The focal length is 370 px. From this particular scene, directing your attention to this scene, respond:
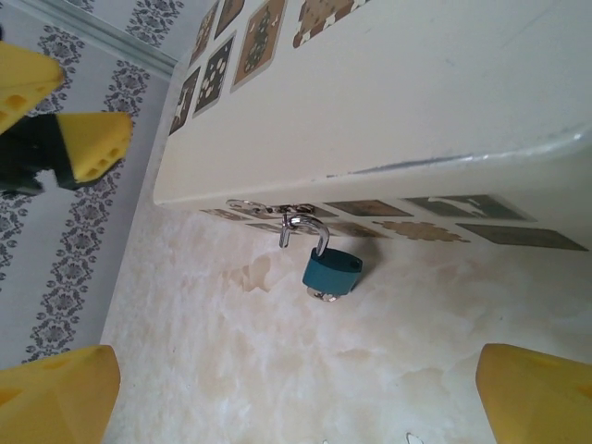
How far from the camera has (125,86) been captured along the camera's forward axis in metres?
0.782

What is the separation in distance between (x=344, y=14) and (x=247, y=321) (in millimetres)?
212

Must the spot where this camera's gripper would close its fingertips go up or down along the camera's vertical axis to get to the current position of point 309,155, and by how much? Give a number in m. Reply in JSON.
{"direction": "up", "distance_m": 0.054}

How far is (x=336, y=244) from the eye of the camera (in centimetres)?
20.6

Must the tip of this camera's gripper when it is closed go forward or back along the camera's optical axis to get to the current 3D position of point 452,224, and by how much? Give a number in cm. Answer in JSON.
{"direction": "forward", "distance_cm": 2.0}

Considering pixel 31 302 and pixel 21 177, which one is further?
pixel 31 302

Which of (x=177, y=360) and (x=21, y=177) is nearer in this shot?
(x=21, y=177)

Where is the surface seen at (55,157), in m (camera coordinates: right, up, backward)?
(-0.190, 0.054, -0.285)

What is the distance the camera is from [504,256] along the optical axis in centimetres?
13.1

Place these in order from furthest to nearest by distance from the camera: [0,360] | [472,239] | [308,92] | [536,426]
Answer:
[0,360] → [472,239] → [308,92] → [536,426]

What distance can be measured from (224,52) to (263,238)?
13.4 centimetres

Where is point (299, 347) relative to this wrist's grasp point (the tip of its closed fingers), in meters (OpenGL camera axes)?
(0.001, -0.035, -0.116)

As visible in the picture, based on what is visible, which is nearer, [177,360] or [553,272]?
[553,272]

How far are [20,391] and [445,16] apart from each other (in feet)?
0.358

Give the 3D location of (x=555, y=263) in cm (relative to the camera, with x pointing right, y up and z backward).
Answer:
(8.4, -1.2, -11.7)

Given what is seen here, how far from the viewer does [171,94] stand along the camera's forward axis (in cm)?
72.2

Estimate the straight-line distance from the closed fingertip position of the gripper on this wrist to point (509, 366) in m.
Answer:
0.049

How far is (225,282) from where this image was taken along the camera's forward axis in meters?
0.308

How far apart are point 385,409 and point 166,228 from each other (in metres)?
0.411

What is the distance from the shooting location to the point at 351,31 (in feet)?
0.311

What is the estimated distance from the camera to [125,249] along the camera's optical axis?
0.687 m

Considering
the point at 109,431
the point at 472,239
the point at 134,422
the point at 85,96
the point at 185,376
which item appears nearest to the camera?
the point at 472,239

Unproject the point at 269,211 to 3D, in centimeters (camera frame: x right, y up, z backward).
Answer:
(-1.1, 0.6, -15.2)

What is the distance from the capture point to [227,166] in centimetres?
14.2

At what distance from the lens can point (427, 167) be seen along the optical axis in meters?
0.068

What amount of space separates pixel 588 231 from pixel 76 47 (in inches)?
35.52

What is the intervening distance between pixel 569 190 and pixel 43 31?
2.994 ft
